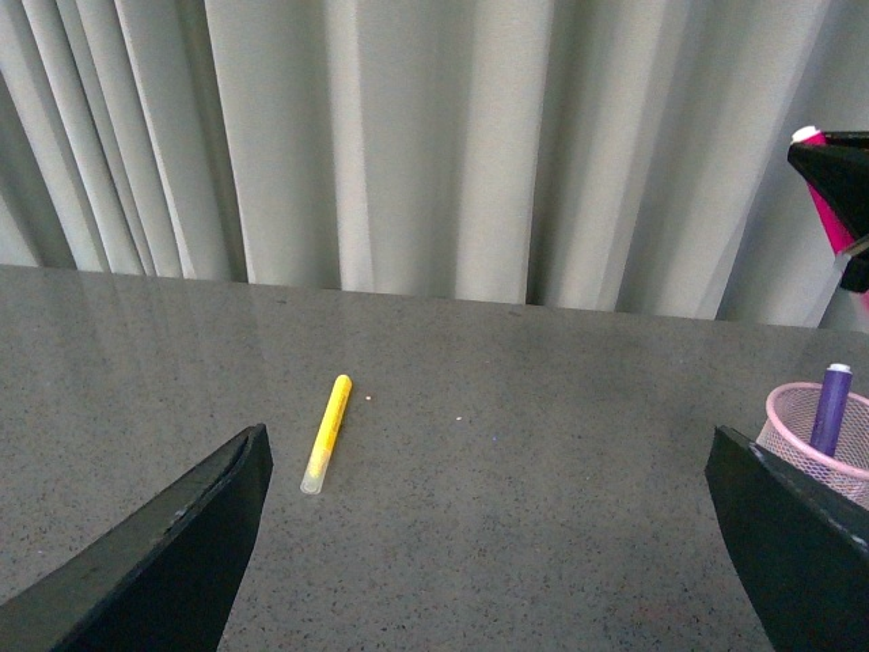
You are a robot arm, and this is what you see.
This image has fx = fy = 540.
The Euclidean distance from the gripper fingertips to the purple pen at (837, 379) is 37.2cm.
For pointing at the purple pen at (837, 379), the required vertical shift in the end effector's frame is down.
